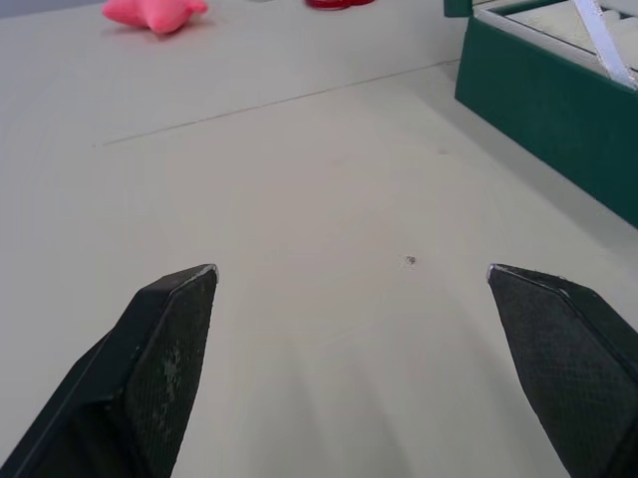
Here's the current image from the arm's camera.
> How far away from the viewer does the point at x=387, y=388 sit?
14.6 cm.
> I need to know if the point at x=441, y=375 is closer than 7 cm to the camera.
no
> Straight-line distance, the point at x=387, y=388 to the point at x=330, y=85?
Best guess: 26.0 cm.
> Camera-wise, the point at x=330, y=85 or the point at x=312, y=442, which is closer?
It looks like the point at x=312, y=442 is nearer.
> Please report the distance between the lens and the point at x=475, y=162.
24.3 cm.
> Find the distance between the point at x=441, y=375 and the point at x=323, y=170.
Somewhere around 14.5 cm.
